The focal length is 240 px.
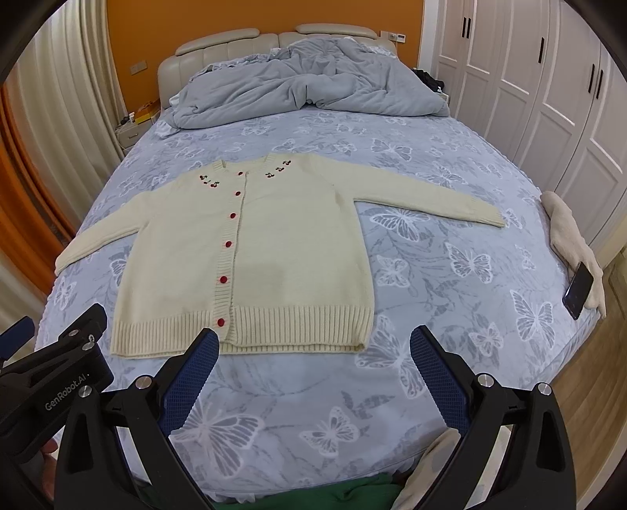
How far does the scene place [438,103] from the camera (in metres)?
0.936

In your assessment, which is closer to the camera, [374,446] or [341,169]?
[374,446]

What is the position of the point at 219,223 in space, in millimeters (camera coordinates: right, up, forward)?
(-204, 86, 484)

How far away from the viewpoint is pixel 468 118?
5.149 ft

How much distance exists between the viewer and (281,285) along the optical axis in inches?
15.49

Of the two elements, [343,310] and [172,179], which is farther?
[172,179]

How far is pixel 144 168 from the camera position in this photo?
0.695 metres

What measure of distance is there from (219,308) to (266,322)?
0.078 metres

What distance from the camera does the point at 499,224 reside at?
490mm

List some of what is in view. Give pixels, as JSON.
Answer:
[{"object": "headboard", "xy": [235, 45]}, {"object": "phone", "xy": [578, 290]}]

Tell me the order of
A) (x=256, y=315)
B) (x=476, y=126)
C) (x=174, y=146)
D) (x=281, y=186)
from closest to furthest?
(x=256, y=315) → (x=281, y=186) → (x=174, y=146) → (x=476, y=126)

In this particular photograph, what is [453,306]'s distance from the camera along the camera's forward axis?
37.1 centimetres

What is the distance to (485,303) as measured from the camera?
0.369 metres

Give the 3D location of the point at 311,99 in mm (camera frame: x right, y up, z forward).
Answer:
(-18, 734, 911)

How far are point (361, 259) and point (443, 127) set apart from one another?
961mm

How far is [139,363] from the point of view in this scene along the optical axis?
0.304 m

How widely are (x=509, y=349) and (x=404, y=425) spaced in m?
0.238

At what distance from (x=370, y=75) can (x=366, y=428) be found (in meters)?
1.581
